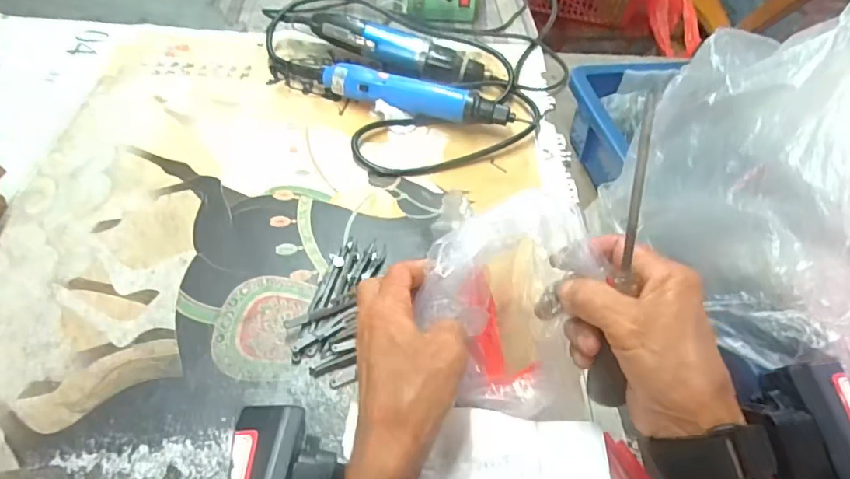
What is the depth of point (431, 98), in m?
0.547
